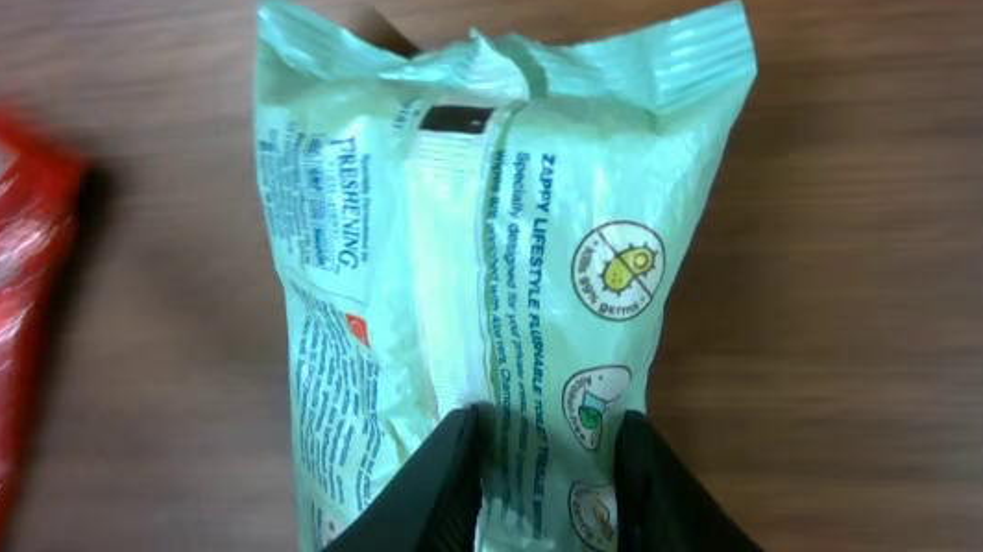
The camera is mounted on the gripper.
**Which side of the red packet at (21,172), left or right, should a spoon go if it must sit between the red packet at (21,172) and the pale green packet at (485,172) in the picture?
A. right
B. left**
A

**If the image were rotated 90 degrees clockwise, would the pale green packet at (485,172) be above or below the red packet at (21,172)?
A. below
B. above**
A

